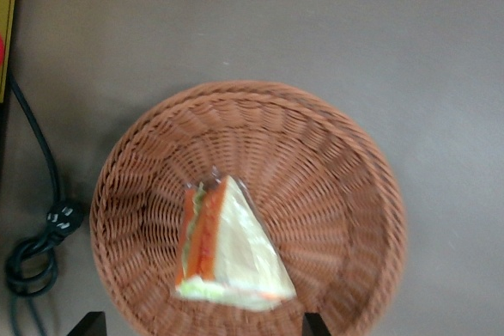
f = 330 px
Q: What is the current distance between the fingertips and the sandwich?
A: Approximately 0.100 meters
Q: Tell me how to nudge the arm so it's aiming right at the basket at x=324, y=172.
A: Right 0.105 meters; up 0.062 meters
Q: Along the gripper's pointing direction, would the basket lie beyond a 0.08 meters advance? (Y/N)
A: Y
